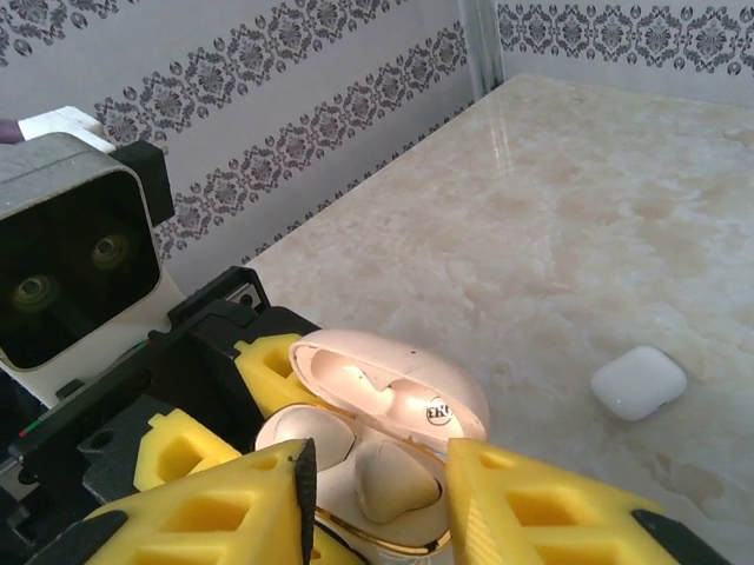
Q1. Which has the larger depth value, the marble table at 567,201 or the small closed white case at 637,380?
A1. The marble table

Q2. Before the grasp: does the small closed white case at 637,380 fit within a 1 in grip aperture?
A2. No

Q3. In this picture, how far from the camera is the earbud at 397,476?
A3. About 3.8 in

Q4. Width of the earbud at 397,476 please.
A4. About 0.6 in

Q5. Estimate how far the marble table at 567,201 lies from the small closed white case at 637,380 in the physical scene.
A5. About 9.6 in

